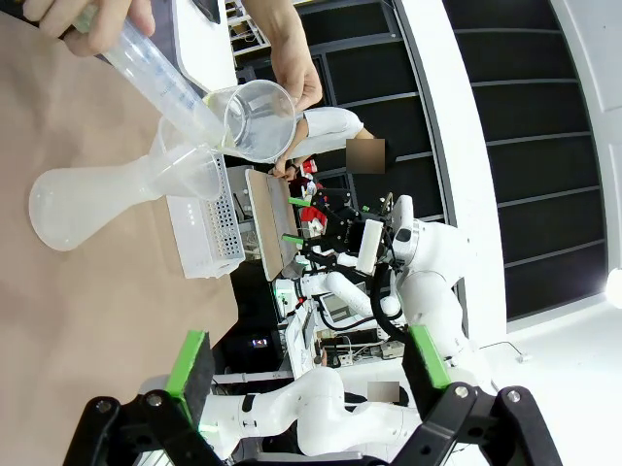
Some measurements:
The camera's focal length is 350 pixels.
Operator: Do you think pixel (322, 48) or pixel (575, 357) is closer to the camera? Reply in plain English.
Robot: Checking pixel (322, 48) against pixel (575, 357), the one with less depth is pixel (575, 357).
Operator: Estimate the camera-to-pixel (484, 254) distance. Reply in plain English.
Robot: The camera sees pixel (484, 254) at a depth of 423 centimeters.
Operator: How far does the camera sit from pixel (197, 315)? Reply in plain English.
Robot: In camera coordinates, pixel (197, 315) has a depth of 71 centimeters.
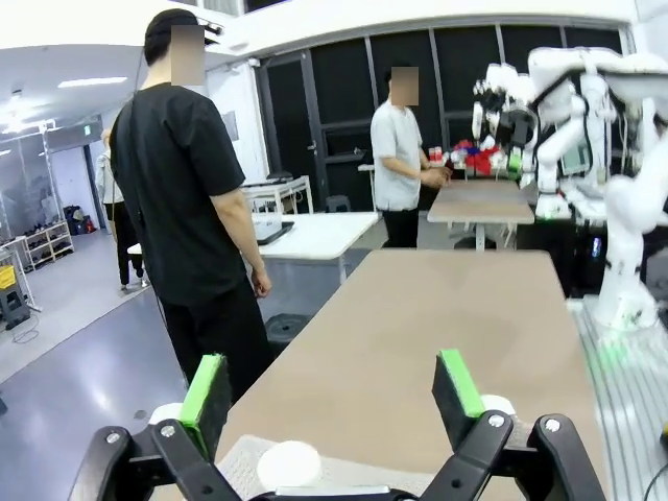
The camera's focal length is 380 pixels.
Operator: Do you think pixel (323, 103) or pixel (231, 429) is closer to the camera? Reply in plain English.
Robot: Checking pixel (323, 103) against pixel (231, 429), the one with less depth is pixel (231, 429).
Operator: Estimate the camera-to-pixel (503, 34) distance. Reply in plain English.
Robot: The camera sees pixel (503, 34) at a depth of 375 centimeters.
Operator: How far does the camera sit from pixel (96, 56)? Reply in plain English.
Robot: In camera coordinates, pixel (96, 56) has a depth of 352 centimeters.
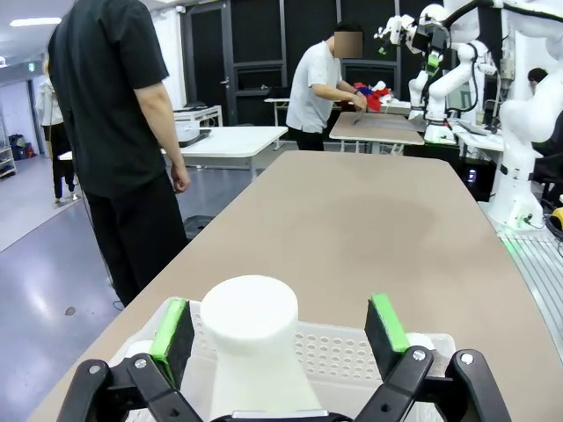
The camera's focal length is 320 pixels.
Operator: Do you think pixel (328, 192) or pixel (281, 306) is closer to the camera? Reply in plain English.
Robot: Checking pixel (328, 192) against pixel (281, 306), the one with less depth is pixel (281, 306).
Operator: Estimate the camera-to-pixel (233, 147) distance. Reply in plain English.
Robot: The camera sees pixel (233, 147) at a depth of 126 centimeters.
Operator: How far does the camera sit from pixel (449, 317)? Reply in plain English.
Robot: In camera coordinates, pixel (449, 317) has a depth of 36 centimeters.
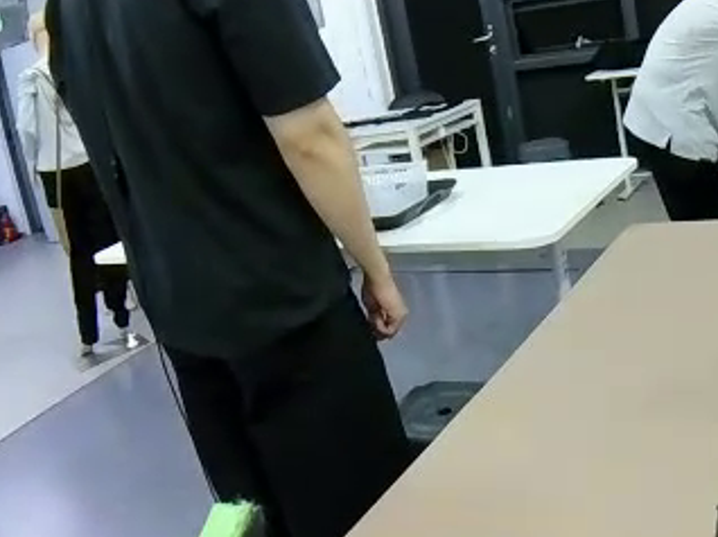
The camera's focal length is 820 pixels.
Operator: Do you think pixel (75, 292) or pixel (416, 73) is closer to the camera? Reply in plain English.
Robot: Checking pixel (75, 292) against pixel (416, 73), the one with less depth is pixel (75, 292).
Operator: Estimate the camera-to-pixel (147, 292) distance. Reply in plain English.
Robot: The camera sees pixel (147, 292) at a depth of 129 centimeters.
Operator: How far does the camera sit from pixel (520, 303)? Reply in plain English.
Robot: In camera coordinates, pixel (520, 303) has a depth of 356 centimeters.
